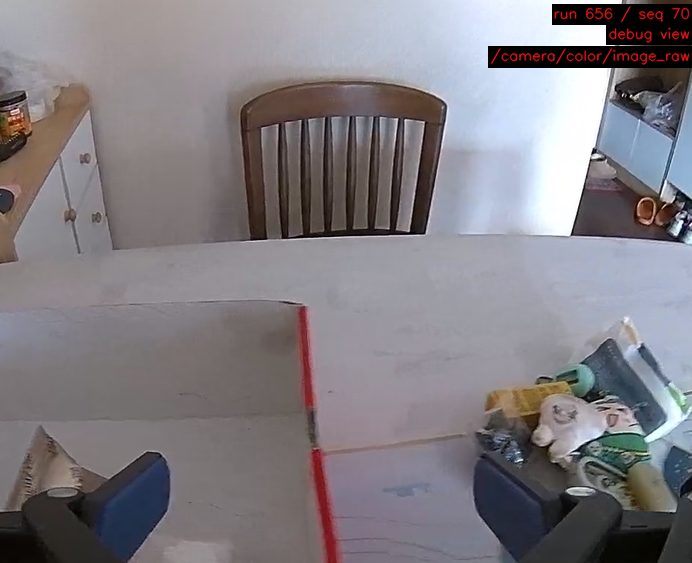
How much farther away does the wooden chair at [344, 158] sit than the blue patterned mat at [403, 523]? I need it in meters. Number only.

0.901

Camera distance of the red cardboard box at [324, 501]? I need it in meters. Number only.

0.255

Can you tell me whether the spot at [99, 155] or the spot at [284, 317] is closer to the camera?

spot at [284, 317]

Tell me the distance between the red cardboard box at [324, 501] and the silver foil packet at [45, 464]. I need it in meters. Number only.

0.191

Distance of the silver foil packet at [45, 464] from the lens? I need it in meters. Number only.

0.308

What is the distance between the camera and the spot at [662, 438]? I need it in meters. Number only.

0.428

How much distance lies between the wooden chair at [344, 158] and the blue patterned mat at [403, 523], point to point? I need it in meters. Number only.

1.007

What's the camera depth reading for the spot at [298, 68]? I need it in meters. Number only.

1.175

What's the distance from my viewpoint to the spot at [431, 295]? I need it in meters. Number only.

0.583

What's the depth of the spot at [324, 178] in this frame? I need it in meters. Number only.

1.267

